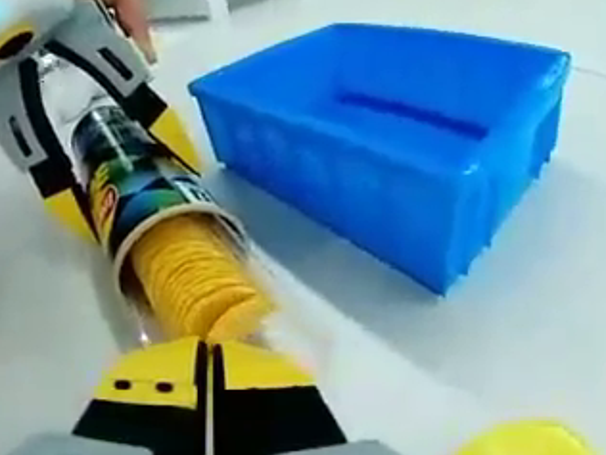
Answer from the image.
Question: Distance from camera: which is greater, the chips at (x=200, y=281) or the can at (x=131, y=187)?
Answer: the can

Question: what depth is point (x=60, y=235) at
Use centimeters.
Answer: Approximately 28.1 cm.

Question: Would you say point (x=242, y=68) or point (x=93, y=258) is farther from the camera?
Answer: point (x=242, y=68)

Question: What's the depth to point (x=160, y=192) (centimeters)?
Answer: The depth is 18.1 cm.

